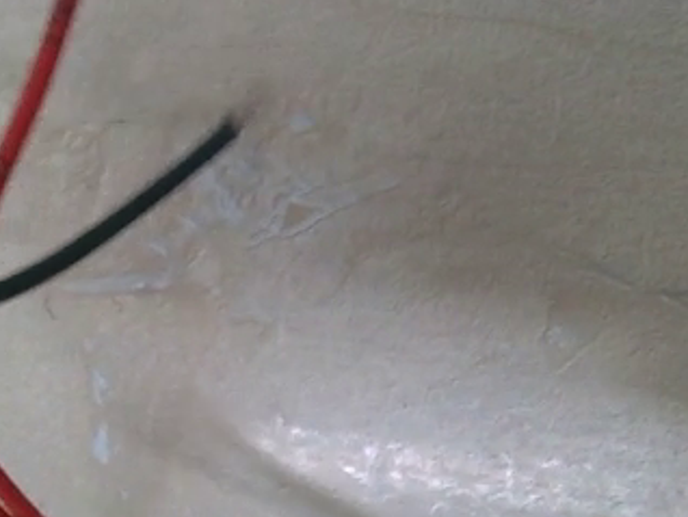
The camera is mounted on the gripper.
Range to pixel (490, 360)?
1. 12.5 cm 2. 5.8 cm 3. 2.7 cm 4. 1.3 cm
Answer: 1
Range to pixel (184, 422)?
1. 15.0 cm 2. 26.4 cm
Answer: 1
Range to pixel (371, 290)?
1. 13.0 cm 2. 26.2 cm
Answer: 1
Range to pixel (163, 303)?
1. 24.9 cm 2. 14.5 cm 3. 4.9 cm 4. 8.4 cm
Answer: 2
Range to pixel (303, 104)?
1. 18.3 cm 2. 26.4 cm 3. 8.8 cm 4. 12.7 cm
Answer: 4
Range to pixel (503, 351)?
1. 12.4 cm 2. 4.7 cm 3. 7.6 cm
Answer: 1
